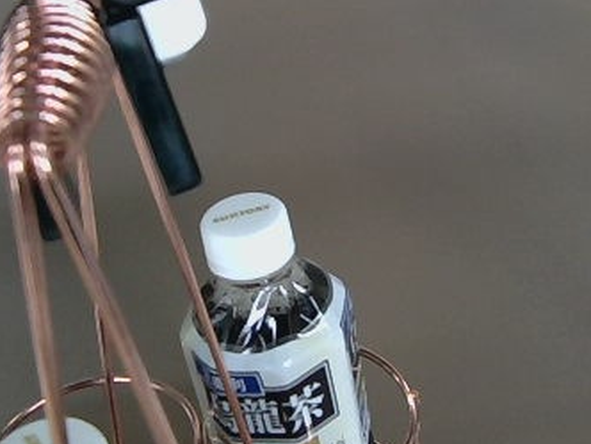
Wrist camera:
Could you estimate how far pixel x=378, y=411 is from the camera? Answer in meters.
0.483
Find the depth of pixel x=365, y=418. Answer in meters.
0.326
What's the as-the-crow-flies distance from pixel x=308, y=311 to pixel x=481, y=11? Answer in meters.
0.745
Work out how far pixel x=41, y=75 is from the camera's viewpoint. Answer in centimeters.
13.8
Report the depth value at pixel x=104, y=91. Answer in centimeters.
14.8
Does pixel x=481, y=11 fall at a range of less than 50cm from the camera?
no
